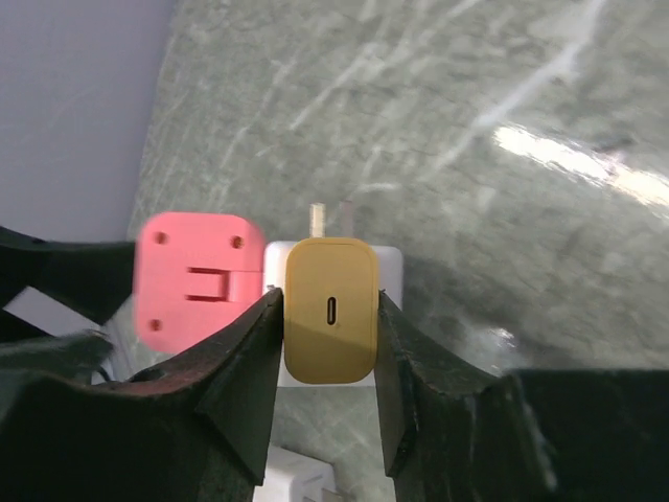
Operator: What's the horizontal direction, as seen in this image, that the pink block at 199,261 should be moved to line up with the gripper?
Robot: right
Operator: depth check: moving the pink block at 199,261 to the yellow plug at 330,313, does it go closer to the camera or farther from it?
Robot: closer
Operator: Hey, the gripper's getting a bit close to the white cube socket adapter at 391,260 — which way should it scoot sideways to back off?
Robot: left
Operator: For the yellow plug at 330,313 to reach the location of the white cube socket adapter at 391,260, what distances along the camera's left/right, up/down and forward/back are needed?
Robot: right: 2.4cm, up: 1.4cm, forward: 4.6cm
